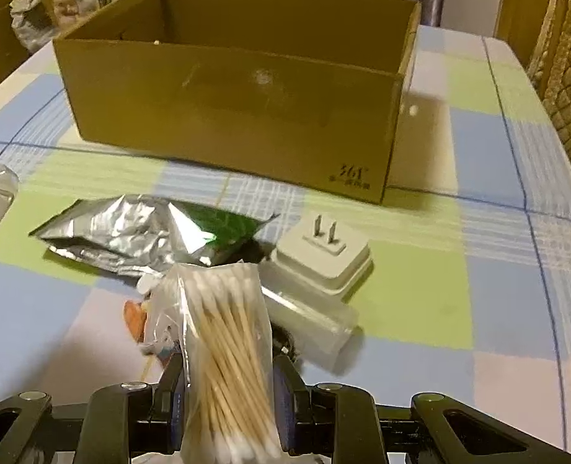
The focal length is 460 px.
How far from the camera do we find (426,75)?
60.5cm

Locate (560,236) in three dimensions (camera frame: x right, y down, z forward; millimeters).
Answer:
(271, 0, 399)

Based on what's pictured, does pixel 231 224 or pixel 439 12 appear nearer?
pixel 231 224

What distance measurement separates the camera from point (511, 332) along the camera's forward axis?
0.323 metres

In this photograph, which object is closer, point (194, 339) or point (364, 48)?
point (194, 339)

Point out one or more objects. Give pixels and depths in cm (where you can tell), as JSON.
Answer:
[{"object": "clear bag", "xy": [228, 373]}, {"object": "checked desk", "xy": [510, 211], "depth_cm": 41.9}, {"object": "white plug adapter", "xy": [324, 255], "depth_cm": 33.8}]

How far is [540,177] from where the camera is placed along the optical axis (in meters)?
0.457

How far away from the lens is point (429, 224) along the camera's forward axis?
403 mm

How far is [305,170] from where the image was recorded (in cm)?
41.6

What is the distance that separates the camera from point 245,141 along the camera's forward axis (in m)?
0.415

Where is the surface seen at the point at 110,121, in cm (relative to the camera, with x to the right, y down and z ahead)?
(-17.8, -11.6, 44.9)

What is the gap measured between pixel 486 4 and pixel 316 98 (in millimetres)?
675

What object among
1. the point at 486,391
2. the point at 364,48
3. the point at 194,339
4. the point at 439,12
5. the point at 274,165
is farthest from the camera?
the point at 439,12

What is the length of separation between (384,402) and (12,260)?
1.074 feet

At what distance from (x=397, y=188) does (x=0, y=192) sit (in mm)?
345

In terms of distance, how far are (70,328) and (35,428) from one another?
0.894ft

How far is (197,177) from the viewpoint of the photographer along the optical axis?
445 millimetres

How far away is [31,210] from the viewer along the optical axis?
40.7 cm
